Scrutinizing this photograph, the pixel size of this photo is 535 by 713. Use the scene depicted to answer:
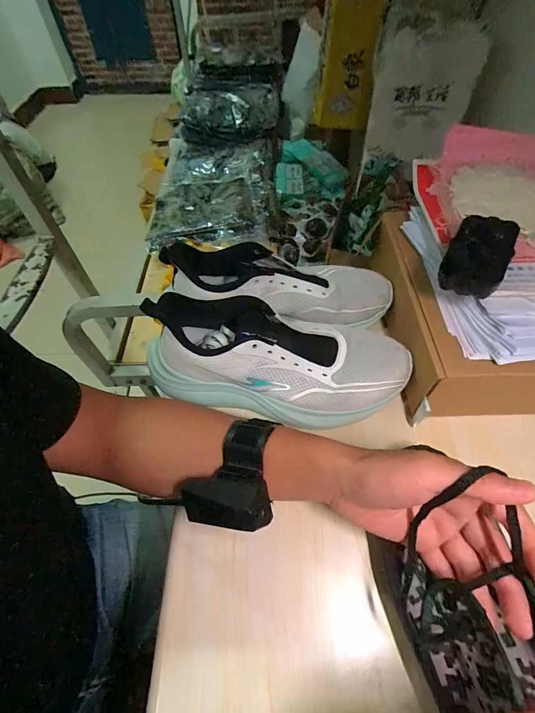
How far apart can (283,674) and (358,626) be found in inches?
2.72

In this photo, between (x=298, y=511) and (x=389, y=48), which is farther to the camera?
(x=389, y=48)

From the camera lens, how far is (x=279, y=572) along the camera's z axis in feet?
0.986

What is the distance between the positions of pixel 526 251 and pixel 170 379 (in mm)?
394

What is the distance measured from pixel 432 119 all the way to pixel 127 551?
106.2 cm

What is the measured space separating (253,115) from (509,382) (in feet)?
4.345

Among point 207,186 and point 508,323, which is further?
point 207,186

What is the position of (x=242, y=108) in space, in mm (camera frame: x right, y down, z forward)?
(-90, -915, 1259)

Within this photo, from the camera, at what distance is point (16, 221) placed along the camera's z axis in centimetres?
167.8

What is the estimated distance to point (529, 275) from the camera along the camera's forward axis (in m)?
0.338

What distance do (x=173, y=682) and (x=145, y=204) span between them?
1.710 m

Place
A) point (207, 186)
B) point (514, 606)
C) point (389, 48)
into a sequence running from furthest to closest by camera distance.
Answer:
point (207, 186)
point (389, 48)
point (514, 606)

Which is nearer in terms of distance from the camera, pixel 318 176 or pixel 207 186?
pixel 207 186

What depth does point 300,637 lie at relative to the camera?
0.276 meters

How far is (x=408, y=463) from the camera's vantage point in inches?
8.95

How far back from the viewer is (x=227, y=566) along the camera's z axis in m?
0.301

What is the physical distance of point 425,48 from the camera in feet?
2.359

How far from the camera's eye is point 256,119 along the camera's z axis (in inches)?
50.07

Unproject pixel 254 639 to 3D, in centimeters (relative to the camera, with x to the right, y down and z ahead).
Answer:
(-1.1, 22.8, 27.5)

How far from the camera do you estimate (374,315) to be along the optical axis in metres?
0.410

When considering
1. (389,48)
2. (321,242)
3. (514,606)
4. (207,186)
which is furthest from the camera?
(207,186)

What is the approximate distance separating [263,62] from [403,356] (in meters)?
1.440

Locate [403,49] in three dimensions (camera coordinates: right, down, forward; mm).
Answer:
(291, -655, 729)
